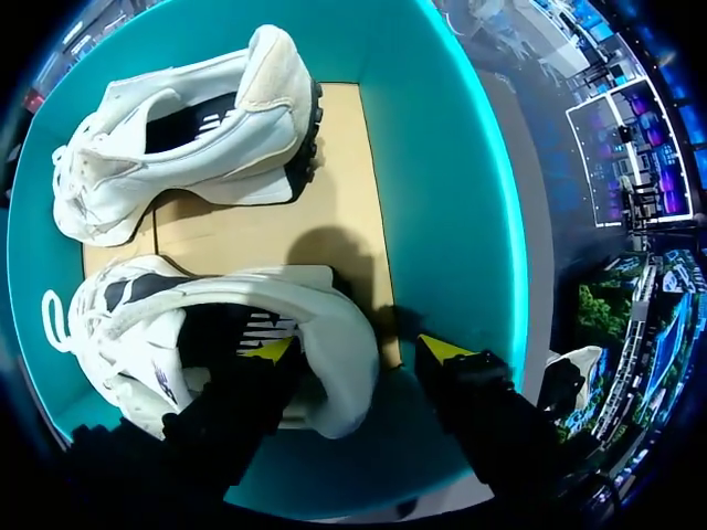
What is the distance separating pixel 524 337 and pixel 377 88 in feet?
0.63

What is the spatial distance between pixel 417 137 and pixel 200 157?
0.12 meters

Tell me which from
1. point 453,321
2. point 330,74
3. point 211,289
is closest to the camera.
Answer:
point 211,289

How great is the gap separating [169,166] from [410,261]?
0.517 feet

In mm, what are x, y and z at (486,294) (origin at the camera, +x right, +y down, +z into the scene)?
(53, 17, 86)

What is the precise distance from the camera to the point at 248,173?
0.417ft

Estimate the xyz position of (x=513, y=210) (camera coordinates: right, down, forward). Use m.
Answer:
(0.055, -0.016, 0.070)

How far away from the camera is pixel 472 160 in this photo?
0.08 m

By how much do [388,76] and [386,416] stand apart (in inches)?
9.35

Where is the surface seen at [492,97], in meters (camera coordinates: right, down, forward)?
(0.197, -0.232, 0.247)

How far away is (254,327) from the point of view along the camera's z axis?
0.447 feet

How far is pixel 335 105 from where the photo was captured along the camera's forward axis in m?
0.19

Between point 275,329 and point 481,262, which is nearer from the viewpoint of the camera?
point 481,262

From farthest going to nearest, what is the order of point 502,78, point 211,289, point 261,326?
point 502,78 → point 261,326 → point 211,289

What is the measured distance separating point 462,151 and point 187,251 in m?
0.21

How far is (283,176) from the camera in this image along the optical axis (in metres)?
0.15

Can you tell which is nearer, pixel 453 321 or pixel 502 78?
pixel 453 321

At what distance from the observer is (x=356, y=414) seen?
6.5 centimetres

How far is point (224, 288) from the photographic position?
0.09 m

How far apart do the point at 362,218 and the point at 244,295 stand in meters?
0.13

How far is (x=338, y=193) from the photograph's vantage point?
0.19 meters

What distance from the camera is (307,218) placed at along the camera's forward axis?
18.7 centimetres

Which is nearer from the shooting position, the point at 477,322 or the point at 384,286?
the point at 477,322
